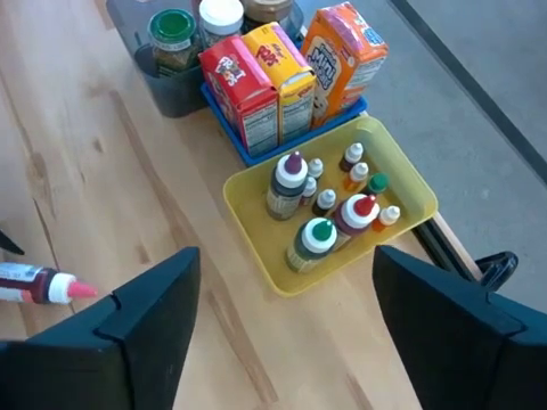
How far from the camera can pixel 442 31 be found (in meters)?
1.75

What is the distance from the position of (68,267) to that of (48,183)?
0.10 meters

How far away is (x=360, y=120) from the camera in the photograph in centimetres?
40.0

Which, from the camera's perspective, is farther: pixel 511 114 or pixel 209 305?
pixel 511 114

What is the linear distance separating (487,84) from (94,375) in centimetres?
196.0

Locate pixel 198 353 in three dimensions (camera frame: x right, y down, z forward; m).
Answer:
(-0.073, 0.145, 0.358)

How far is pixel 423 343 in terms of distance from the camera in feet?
0.27

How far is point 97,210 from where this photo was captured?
0.40 metres

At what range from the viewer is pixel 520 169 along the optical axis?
1518mm

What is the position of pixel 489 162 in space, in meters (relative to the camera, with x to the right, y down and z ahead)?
(0.865, -0.171, 1.514)

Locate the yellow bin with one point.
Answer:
[406,222]

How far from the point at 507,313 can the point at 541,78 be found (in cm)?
210.5

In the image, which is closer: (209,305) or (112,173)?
(209,305)

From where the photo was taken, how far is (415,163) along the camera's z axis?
57.82 inches

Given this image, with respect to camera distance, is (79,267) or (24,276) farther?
(79,267)

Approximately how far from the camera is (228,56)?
32.8cm

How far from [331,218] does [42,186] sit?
1.037 ft

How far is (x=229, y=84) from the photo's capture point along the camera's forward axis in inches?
12.69
